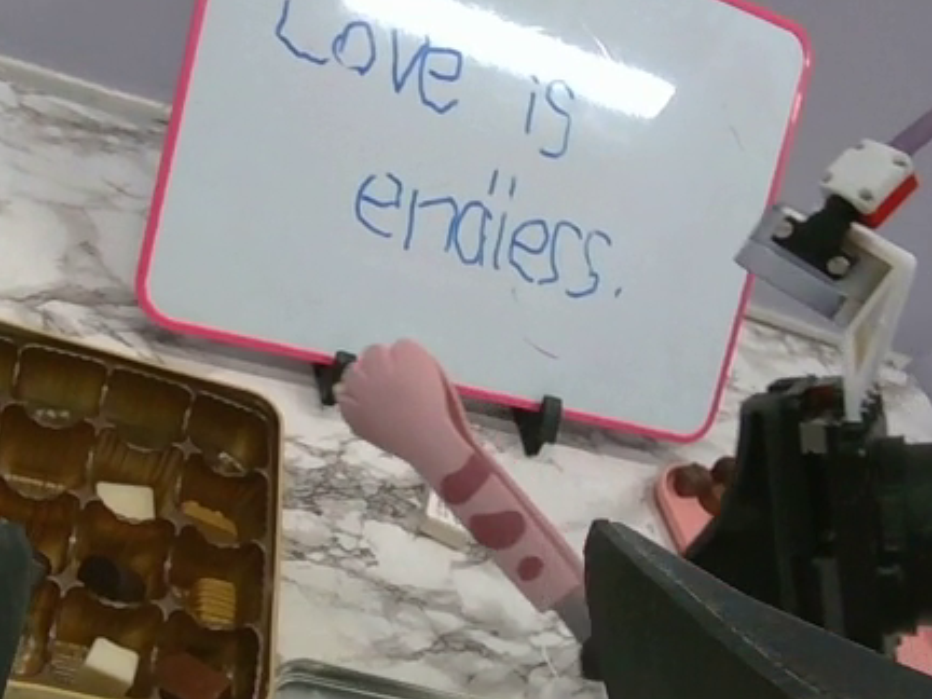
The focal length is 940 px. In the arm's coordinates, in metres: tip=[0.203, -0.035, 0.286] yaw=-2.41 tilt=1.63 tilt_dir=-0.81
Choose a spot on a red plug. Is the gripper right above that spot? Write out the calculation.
Red plug: pixel (889, 195)
Spot straight below the gripper: below the picture
Gap right in the picture ≈ 0.160 m
Gap up in the picture ≈ 0.141 m
Picture right, in the arm's axes = (cos(yaw), sin(yaw)) = (cos(-2.41), sin(-2.41)) = (-0.744, -0.668)
Picture up, in the arm's axes = (-sin(yaw), cos(yaw)) = (0.668, -0.744)
Move = gap right · picture right + gap up · picture up = 0.160 · (-0.744, -0.668) + 0.141 · (0.668, -0.744) = (-0.025, -0.212) m
Goal = tip + move = (0.203, -0.035) + (-0.025, -0.212) = (0.178, -0.247) m
Length of the move = √((-0.025)² + (-0.212)²) = 0.213 m
Lined up (within 0.02 m)? 0.213 ≥ 0.02, so no
